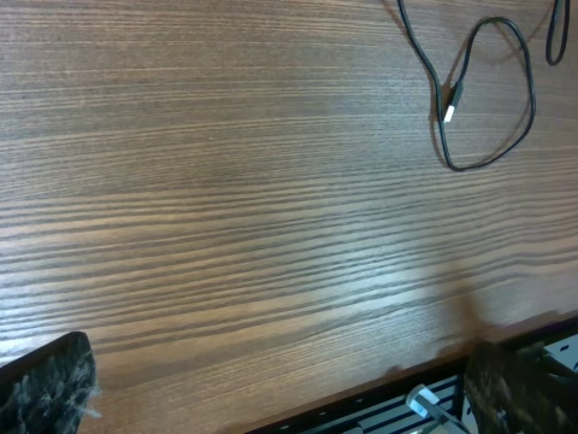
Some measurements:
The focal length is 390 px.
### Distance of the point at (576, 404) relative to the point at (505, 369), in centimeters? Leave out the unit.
1.7

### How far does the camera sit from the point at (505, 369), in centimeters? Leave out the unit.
8.0

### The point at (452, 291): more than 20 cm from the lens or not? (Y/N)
Y

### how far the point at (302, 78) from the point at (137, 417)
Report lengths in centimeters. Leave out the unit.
28.4

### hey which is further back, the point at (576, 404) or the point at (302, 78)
point at (302, 78)

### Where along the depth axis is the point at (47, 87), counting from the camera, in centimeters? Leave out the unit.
21.5

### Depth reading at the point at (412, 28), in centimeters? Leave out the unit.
29.1

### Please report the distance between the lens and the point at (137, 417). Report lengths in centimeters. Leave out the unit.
30.2

